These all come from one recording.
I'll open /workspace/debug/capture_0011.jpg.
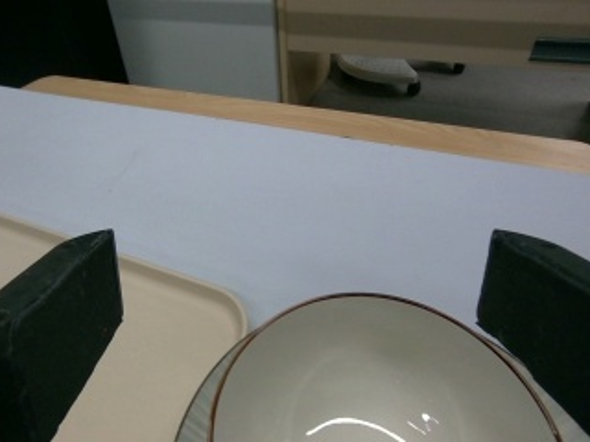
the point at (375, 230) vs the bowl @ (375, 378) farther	the point at (375, 230)
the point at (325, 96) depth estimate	180.5 cm
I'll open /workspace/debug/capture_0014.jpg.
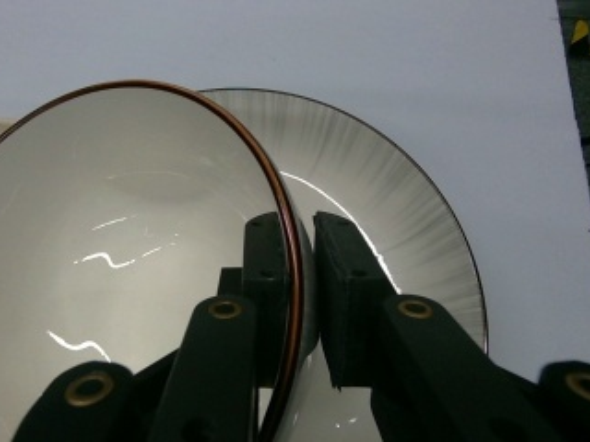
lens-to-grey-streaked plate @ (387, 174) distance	16.1 cm
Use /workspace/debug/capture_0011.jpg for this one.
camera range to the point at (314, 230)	31.4 cm
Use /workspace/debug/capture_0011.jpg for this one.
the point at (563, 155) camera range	41.7 cm
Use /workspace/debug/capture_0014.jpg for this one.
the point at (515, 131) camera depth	19.1 cm
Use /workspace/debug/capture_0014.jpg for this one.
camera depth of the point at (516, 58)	20.9 cm
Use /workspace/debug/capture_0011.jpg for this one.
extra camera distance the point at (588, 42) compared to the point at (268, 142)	73.2 cm
